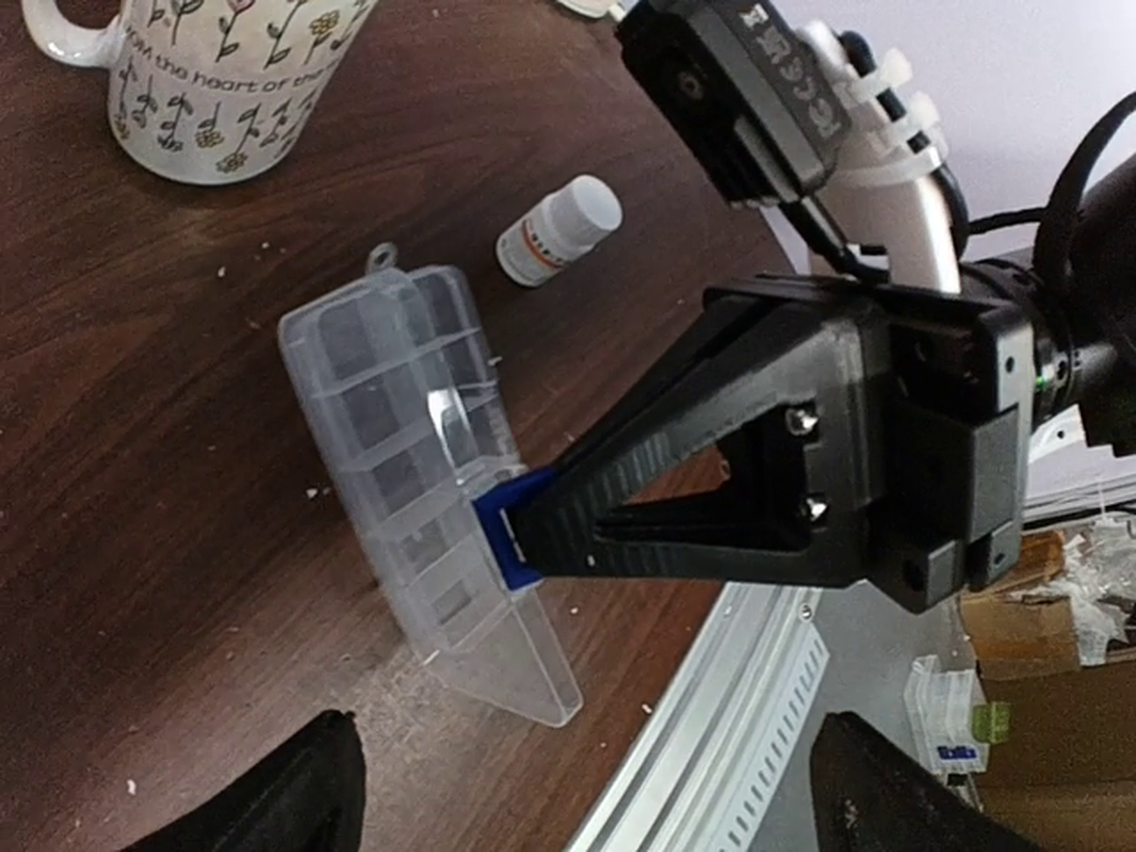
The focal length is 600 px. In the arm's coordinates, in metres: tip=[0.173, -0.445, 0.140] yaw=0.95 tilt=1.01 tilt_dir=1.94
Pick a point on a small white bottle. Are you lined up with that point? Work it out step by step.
Small white bottle: at (561, 229)
Going straight down, the gripper lands at: (345, 695)
Gap right in the image ≈ 0.054 m
Gap up in the image ≈ 0.195 m
Image right, in the arm's axes = (cos(yaw), sin(yaw)) = (cos(0.95), sin(0.95)) = (0.582, 0.813)
Image up, in the arm's axes = (-sin(yaw), cos(yaw)) = (-0.813, 0.582)
Move = gap right × image right + gap up × image up = 0.054 × (0.582, 0.813) + 0.195 × (-0.813, 0.582) = (-0.127, 0.157) m
Goal = tip + move = (0.173, -0.445) + (-0.127, 0.157) = (0.046, -0.288) m
Distance to move = √((-0.127)² + 0.157²) = 0.202 m
Lined up (within 0.02 m)? 0.202 ≥ 0.02, so no
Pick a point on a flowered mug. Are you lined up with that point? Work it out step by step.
Flowered mug: at (219, 80)
Going straight down, the gripper lands at: (345, 695)
Gap right in the image ≈ -0.098 m
Gap up in the image ≈ 0.168 m
Image right, in the arm's axes = (cos(yaw), sin(yaw)) = (cos(0.95), sin(0.95)) = (0.582, 0.813)
Image up, in the arm's axes = (-sin(yaw), cos(yaw)) = (-0.813, 0.582)
Move = gap right × image right + gap up × image up = -0.098 × (0.582, 0.813) + 0.168 × (-0.813, 0.582) = (-0.194, 0.018) m
Goal = tip + move = (0.173, -0.445) + (-0.194, 0.018) = (-0.021, -0.427) m
Distance to move = √((-0.194)² + 0.018²) = 0.195 m
Lined up (within 0.02 m)? 0.195 ≥ 0.02, so no
